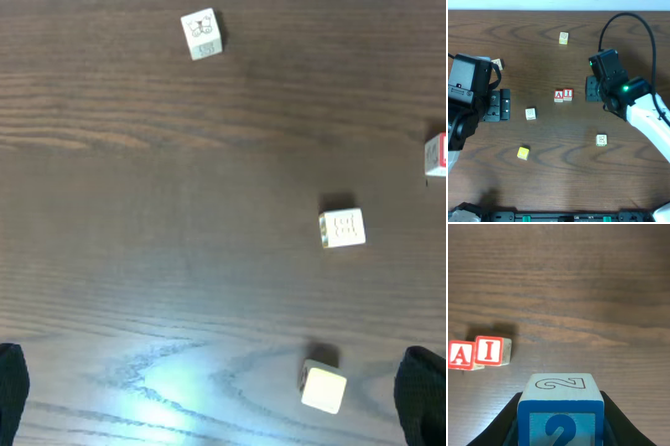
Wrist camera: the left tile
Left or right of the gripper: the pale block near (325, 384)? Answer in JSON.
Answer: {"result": "right"}
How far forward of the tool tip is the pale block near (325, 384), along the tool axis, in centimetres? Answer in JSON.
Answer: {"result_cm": 16.4}
